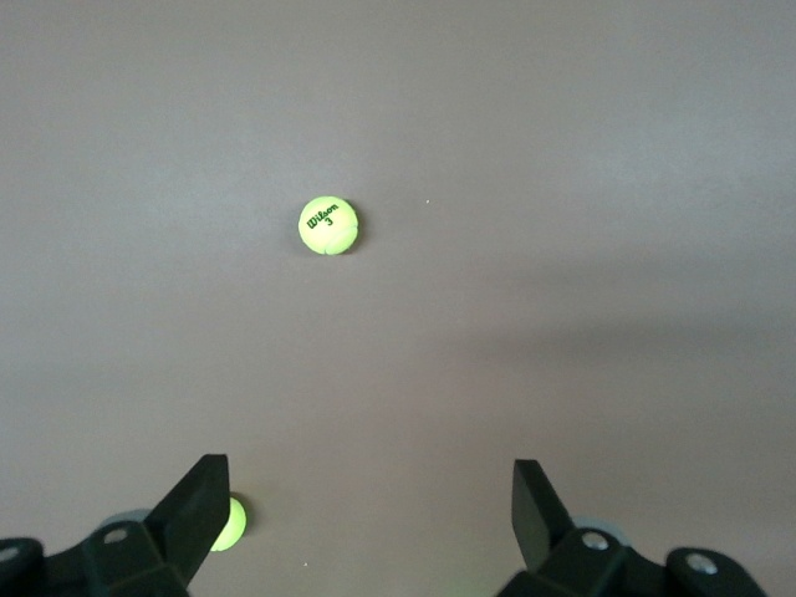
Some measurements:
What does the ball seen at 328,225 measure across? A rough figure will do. 70mm wide.
